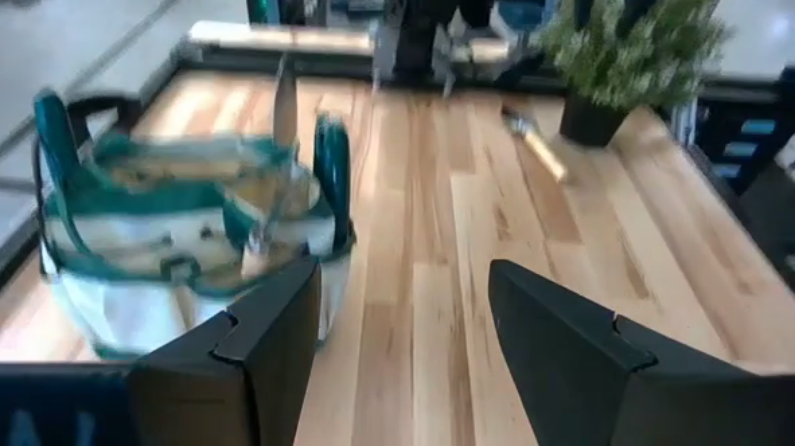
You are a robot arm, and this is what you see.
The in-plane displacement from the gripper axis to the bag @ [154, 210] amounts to 15.2 centimeters to the left and 4.4 centimeters down.
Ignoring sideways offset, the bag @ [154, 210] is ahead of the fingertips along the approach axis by 17.2 centimeters.
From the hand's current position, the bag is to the left.
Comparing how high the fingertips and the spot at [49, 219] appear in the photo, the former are lower.
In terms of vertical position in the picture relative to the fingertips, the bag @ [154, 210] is further up.
